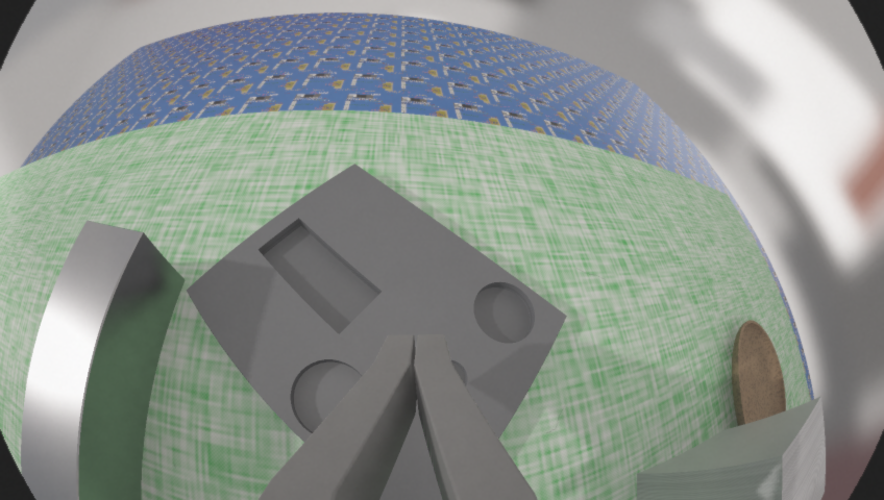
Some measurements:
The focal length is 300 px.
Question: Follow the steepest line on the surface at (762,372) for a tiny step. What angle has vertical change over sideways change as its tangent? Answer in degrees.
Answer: 2

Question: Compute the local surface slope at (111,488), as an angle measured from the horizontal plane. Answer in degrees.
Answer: 90

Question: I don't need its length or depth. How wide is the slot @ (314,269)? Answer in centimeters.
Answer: 3

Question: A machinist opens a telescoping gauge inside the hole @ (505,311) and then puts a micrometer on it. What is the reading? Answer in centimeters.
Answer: 4

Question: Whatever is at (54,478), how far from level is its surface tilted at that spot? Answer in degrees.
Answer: 0

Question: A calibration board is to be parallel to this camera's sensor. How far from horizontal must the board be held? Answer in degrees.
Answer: 36

